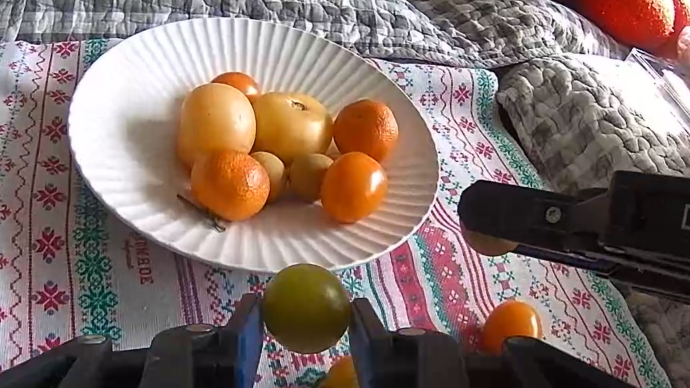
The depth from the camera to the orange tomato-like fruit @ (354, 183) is 24.7 cm.
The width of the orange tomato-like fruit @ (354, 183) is 3.6 cm.
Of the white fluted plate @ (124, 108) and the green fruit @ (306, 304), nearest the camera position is the green fruit.
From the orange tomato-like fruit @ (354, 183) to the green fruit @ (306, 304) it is 11.5 cm.
